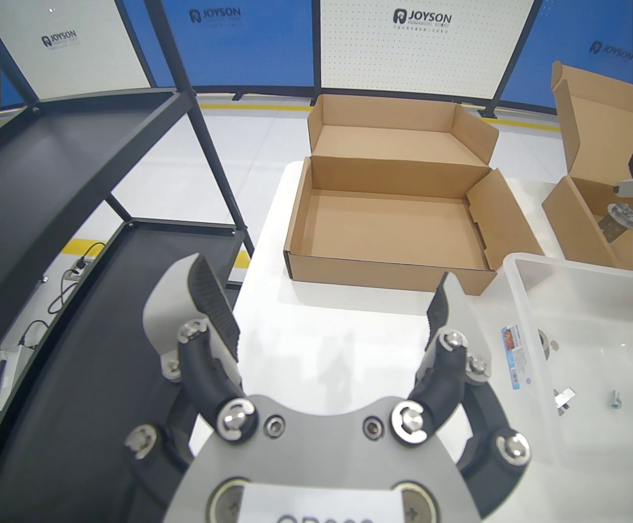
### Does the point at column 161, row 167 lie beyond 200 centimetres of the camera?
no

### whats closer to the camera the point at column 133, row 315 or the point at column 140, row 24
the point at column 133, row 315

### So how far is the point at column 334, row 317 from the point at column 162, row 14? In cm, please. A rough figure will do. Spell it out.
forty-nine centimetres

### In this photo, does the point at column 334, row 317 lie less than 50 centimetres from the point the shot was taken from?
yes

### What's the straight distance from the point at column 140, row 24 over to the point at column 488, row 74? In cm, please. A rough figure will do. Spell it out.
two hundred forty-seven centimetres

